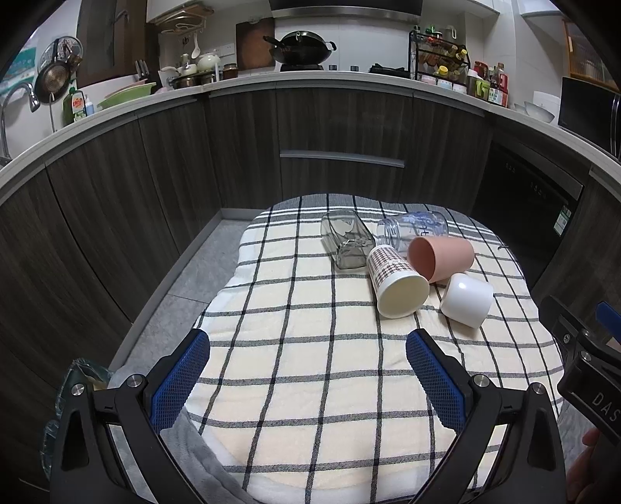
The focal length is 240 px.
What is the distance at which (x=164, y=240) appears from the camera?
88.0 centimetres

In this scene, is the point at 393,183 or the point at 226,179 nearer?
the point at 393,183

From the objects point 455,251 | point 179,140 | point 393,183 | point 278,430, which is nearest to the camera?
point 278,430

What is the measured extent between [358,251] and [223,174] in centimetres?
108.9

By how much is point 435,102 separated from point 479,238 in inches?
28.11

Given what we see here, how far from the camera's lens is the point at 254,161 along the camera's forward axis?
1.10 metres

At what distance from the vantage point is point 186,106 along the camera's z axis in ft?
2.62

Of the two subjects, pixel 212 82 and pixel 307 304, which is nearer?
pixel 307 304

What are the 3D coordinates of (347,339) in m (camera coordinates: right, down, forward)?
(0.048, 0.094, 0.281)

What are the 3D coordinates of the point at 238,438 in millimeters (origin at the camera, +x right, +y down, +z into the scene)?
(-71, 178, 187)

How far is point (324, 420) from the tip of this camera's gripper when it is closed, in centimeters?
14.7

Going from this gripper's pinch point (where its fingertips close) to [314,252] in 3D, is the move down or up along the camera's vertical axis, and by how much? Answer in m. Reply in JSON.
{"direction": "up", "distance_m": 0.054}

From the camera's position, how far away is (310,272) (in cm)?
37.0

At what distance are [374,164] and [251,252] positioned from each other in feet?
2.79

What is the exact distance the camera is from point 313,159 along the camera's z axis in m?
1.05

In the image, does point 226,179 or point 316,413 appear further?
point 226,179

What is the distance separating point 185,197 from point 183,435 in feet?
3.42

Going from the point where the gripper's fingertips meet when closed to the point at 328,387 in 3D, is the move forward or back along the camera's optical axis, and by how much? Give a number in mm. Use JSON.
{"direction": "forward", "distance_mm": 104}

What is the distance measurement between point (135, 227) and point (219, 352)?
0.72 m

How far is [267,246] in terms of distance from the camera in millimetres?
417

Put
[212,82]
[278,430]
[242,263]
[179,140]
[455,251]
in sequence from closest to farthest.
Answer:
[278,430] → [455,251] → [242,263] → [179,140] → [212,82]

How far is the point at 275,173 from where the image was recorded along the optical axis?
1128 millimetres

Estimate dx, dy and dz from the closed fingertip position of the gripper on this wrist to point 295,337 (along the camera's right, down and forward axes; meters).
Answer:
(-0.016, 0.056, 0.153)

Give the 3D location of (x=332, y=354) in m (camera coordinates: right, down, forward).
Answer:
(0.028, 0.108, 0.265)

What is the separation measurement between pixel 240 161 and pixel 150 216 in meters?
0.55

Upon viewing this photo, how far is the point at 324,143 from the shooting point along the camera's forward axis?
3.236 ft

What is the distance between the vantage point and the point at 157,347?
0.76m
